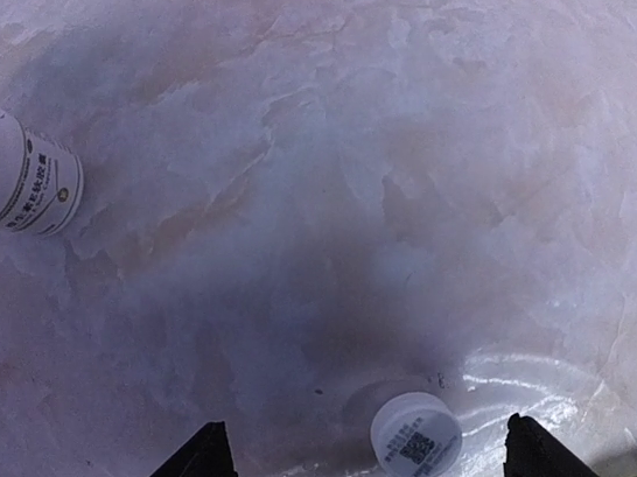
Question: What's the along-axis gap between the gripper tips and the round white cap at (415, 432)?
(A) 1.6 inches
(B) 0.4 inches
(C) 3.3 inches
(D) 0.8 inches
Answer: (B)

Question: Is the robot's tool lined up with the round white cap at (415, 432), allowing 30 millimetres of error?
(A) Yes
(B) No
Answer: (A)

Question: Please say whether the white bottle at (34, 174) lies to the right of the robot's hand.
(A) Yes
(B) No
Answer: (B)

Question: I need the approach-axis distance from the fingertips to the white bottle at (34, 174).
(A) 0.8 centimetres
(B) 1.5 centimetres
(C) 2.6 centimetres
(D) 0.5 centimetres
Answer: (C)

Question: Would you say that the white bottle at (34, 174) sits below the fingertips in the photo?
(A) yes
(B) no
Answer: (B)

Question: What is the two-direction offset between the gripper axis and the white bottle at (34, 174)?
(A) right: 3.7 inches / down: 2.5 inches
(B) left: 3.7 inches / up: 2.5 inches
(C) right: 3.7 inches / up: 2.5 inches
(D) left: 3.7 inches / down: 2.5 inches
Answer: (B)

